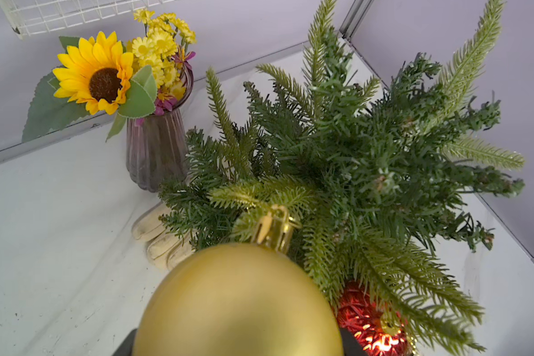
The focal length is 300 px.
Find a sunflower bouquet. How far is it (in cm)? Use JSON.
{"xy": [133, 79], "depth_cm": 28.2}
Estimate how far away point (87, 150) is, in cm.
51.9
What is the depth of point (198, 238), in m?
0.256
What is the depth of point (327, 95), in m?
0.166
